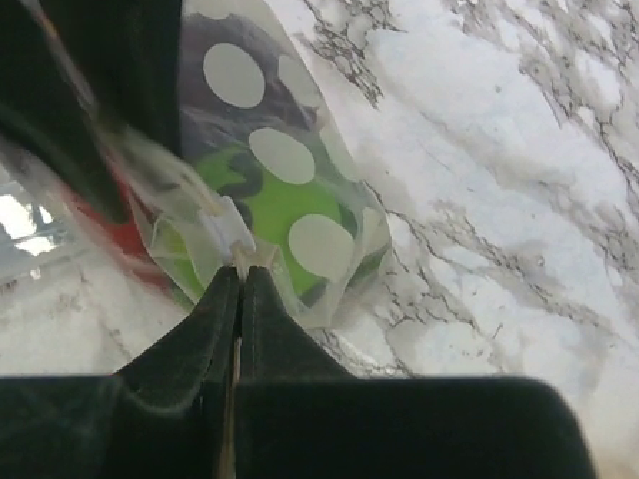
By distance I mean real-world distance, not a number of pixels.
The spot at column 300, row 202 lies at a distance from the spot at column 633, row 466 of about 278 mm.
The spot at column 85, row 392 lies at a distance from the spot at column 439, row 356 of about 336 mm.
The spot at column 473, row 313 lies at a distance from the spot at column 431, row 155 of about 103 mm.
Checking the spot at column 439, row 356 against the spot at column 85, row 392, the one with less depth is the spot at column 85, row 392.
